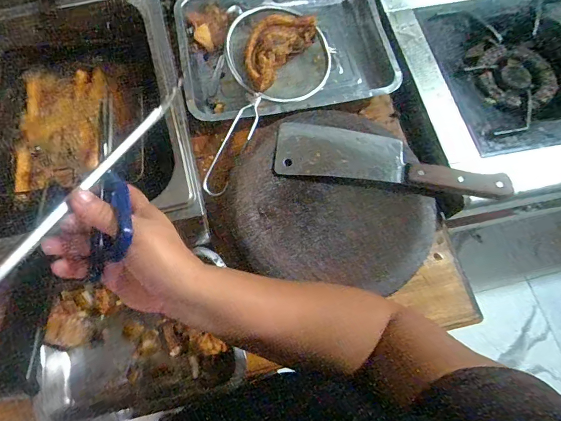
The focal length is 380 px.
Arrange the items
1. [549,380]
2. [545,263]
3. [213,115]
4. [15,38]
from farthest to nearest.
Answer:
[545,263]
[549,380]
[213,115]
[15,38]

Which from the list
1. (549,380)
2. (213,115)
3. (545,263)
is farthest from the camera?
(545,263)

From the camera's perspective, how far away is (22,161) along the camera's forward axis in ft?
1.51

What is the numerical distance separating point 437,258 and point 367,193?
0.505ft

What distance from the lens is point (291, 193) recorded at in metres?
0.53

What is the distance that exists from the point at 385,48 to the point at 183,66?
0.34m

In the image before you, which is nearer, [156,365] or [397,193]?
[156,365]

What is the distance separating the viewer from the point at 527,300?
1593 millimetres

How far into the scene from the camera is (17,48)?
18.40 inches

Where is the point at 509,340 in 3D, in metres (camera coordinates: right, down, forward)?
(0.926, 0.530, 1.666)

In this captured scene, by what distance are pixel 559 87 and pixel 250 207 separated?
0.58 meters

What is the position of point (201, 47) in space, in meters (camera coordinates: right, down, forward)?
(-0.139, -0.285, 0.653)

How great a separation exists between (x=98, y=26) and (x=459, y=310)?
25.28 inches

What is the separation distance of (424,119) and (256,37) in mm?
295

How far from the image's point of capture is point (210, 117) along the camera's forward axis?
594 millimetres

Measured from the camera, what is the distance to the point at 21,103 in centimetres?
49.0

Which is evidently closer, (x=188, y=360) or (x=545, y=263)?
(x=188, y=360)

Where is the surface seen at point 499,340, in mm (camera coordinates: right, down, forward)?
(890, 530, 1669)

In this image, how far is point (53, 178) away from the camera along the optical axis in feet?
1.51

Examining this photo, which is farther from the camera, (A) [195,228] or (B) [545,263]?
(B) [545,263]

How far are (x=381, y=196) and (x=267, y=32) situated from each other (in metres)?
0.31

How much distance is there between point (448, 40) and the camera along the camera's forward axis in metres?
0.69

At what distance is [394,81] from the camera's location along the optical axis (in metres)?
0.64
